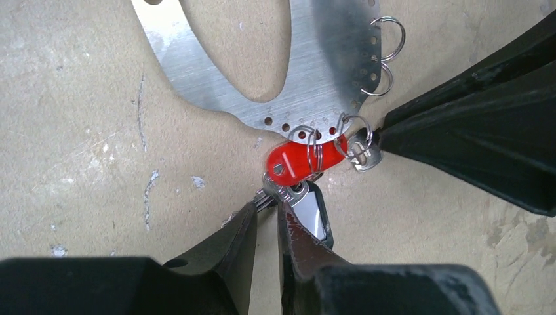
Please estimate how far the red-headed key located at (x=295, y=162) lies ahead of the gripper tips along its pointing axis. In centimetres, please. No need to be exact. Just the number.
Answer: 2
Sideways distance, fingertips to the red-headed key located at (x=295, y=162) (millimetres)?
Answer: right 15
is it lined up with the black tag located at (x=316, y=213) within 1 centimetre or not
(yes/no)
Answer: no
